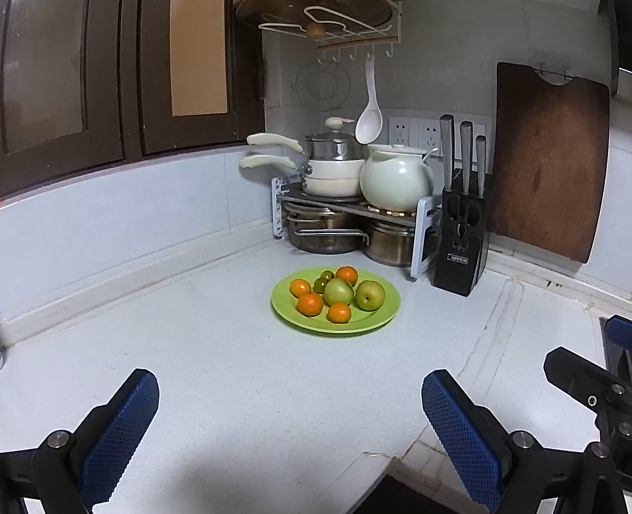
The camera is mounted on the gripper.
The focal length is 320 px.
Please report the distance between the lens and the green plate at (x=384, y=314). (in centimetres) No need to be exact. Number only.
50
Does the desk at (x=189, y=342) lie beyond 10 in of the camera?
yep
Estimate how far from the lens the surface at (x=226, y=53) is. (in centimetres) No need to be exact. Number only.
69
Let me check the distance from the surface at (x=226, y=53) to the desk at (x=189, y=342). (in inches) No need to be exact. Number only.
28
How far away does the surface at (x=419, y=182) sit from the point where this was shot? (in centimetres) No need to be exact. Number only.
59
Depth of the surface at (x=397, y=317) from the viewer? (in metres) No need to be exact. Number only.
0.52
